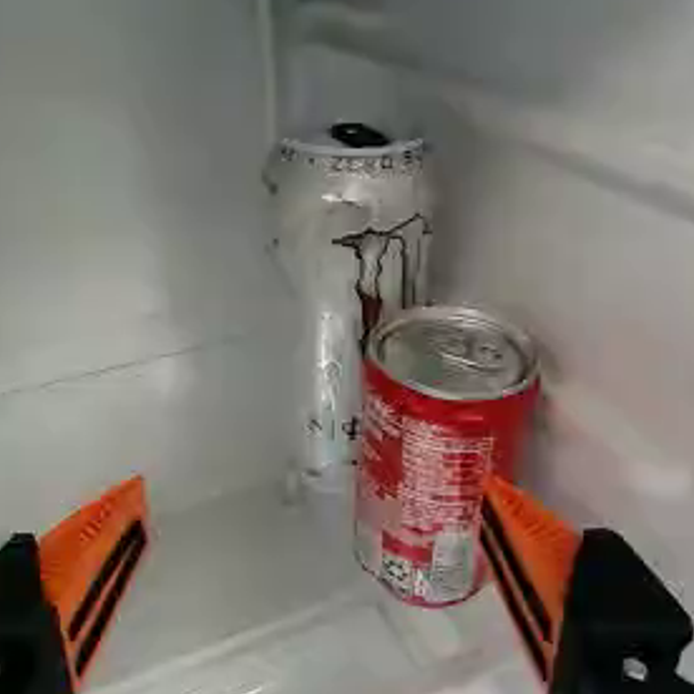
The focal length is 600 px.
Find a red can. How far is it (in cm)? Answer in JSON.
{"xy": [451, 373], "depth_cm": 18.2}
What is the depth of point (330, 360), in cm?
23.2
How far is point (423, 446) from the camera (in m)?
0.182
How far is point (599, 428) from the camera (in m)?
0.200
